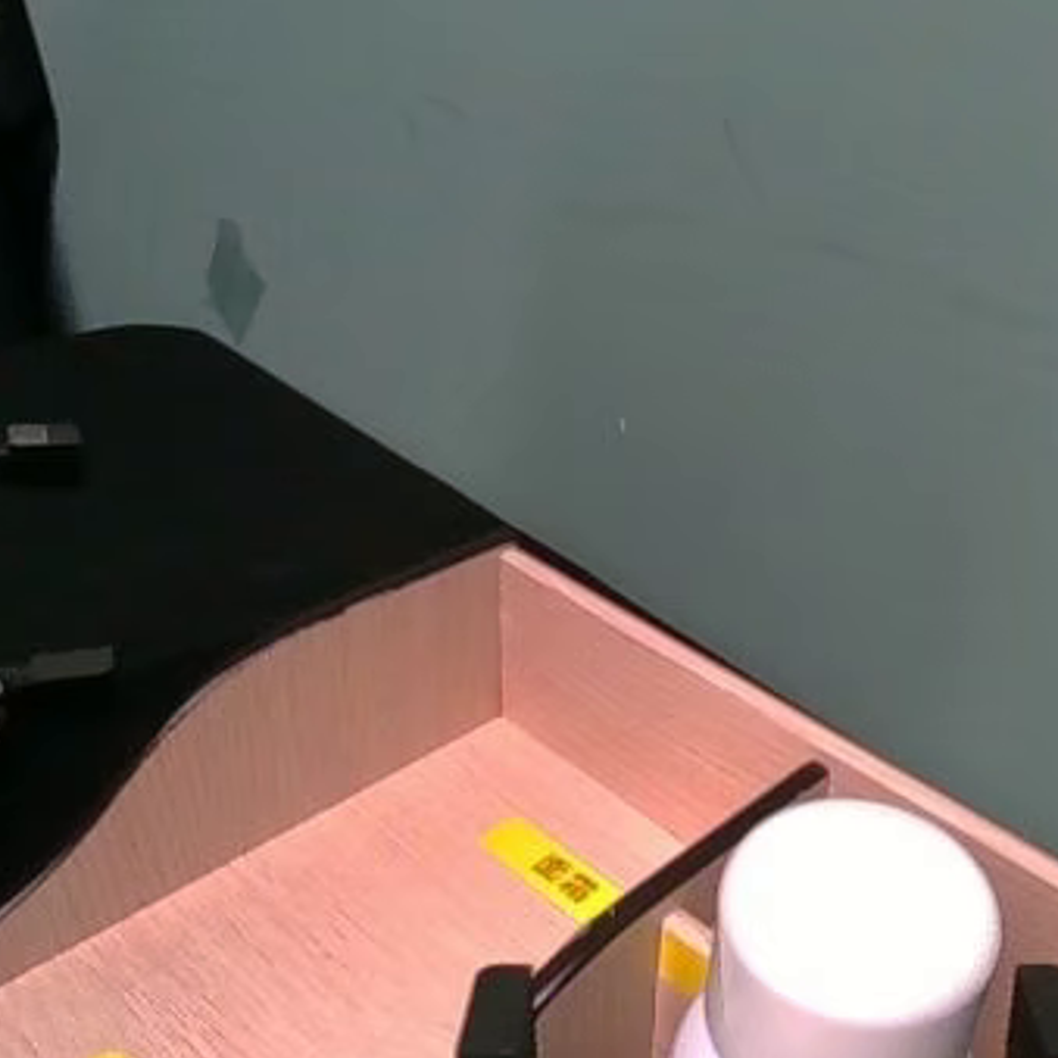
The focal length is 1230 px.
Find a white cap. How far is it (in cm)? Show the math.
Position in the image: (859, 922)
Endpoints: (718, 925), (978, 1004)
Span in pixels = √((978 − 718)² + (1004 − 925)²) = 272 px
Actual span ≈ 3.2 cm
Depth = focal length × actual span ÷ span in pixels = 1230 × 3.2 ÷ 272 = 14.5 cm
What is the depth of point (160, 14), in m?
0.682
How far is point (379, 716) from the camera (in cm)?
30.9
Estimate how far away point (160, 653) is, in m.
0.495
